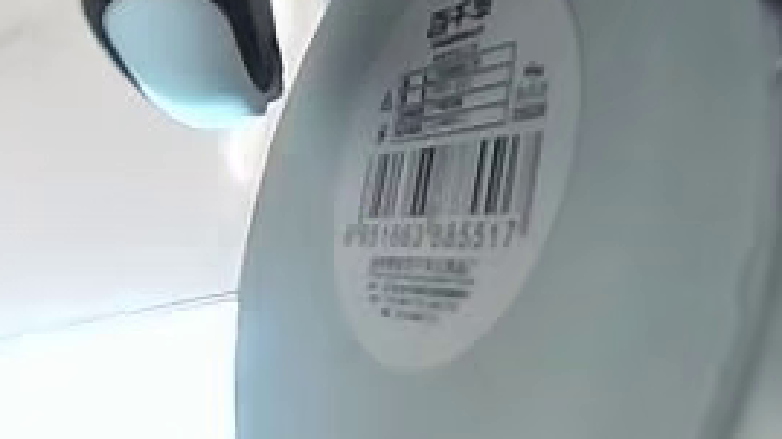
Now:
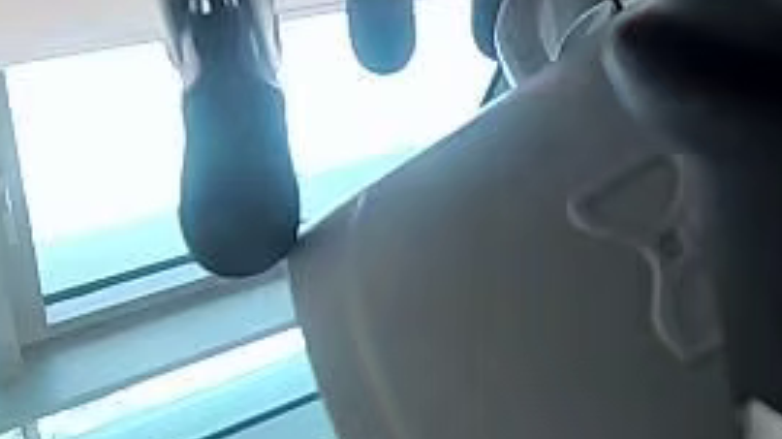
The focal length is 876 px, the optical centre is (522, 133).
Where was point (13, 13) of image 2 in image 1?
out of view
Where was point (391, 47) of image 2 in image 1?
moved
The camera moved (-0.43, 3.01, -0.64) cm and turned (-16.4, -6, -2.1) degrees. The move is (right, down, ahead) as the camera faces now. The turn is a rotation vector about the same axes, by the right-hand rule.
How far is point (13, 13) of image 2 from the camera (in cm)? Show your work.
Match in image 1: out of view, so can't triangulate
Estimated depth ~ 72.2 cm
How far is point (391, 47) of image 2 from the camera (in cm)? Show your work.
Match in image 1: it moved, so can't triangulate
Estimated depth ~ 20.8 cm
